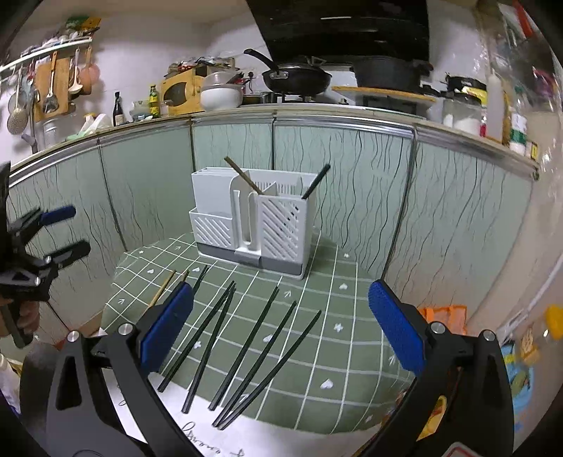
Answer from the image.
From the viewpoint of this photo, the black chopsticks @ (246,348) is two hundred seventy-one millimetres away.
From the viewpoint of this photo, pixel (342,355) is two hundred sixty millimetres away.
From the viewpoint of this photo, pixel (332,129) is five hundred eighty-five millimetres away.
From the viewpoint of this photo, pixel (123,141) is six hundred twenty millimetres away.
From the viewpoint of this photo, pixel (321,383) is two hundred twenty-five millimetres away.
